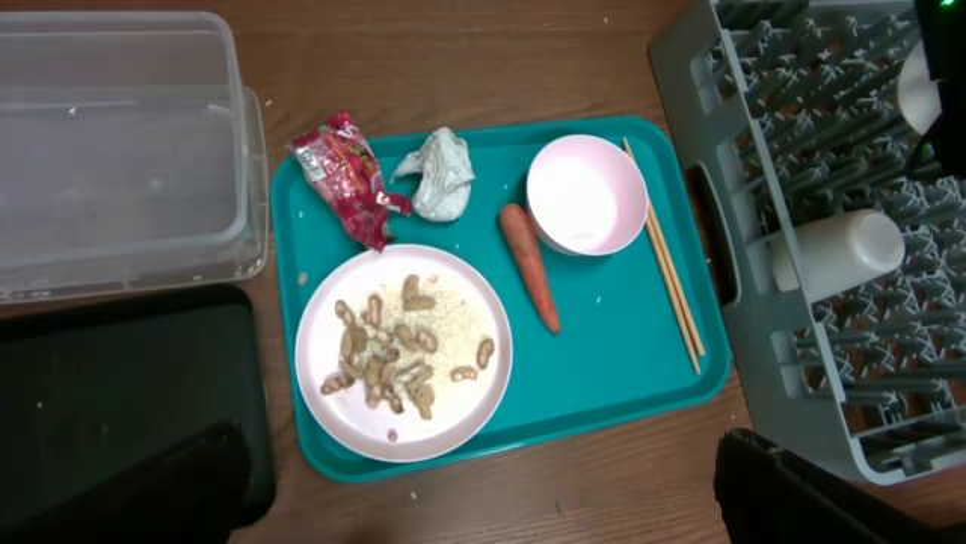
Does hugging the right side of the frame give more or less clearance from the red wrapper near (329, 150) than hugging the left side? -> More
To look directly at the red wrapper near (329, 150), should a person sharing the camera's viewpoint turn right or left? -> Left
